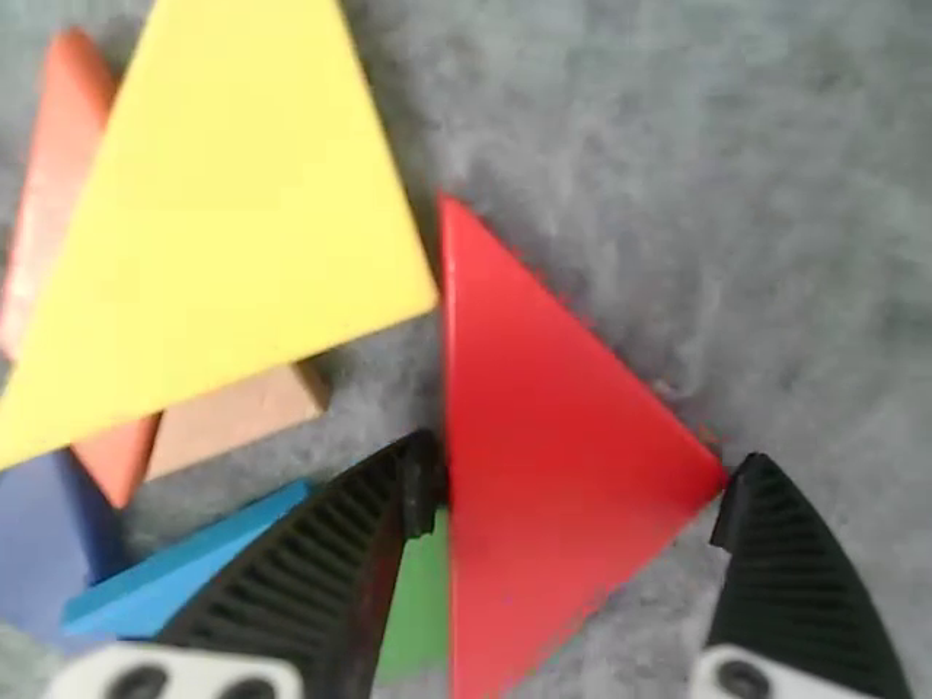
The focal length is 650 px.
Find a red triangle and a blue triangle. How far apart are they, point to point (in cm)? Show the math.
Red triangle: at (539, 437), depth ≈ 10.7 cm
Blue triangle: at (191, 568), depth ≈ 11.6 cm
Gap in the image plane ≈ 6.5 cm
Depth gap = 11.6 - 10.7 = 0.9 cm
Straight-line distance = sqrt(gap in the image plane^2 + depth gap^2) = sqrt(6.5^2 + 0.9^2) = 6.6 cm
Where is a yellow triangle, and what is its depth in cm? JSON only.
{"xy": [235, 246], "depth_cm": 9.0}
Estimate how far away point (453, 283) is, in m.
0.10
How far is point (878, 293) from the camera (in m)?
0.11
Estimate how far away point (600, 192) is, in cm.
10.2
